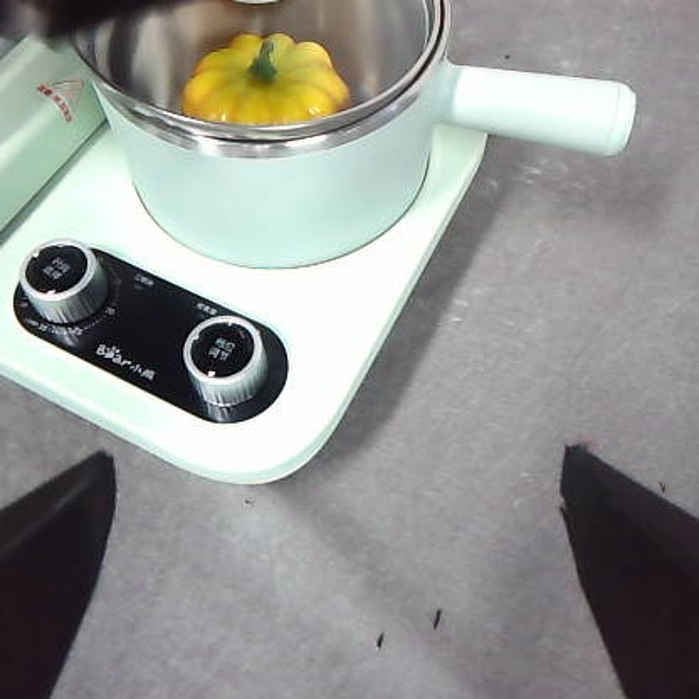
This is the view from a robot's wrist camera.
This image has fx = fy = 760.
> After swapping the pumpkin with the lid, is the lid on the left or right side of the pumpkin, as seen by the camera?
left
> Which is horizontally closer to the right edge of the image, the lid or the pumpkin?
the lid
